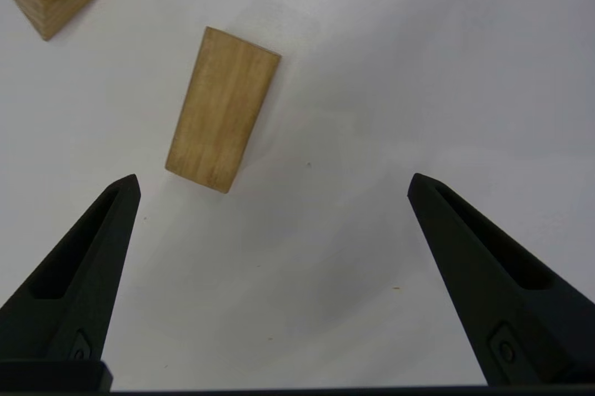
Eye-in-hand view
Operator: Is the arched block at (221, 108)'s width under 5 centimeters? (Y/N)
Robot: Y.
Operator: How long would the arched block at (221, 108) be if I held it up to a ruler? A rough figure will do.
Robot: 6 centimeters.
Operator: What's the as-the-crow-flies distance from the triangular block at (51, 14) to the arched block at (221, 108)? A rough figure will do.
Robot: 9 centimeters.
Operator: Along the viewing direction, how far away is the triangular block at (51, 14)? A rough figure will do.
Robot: 15 centimeters.
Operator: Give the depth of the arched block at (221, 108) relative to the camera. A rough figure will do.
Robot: 14 centimeters.
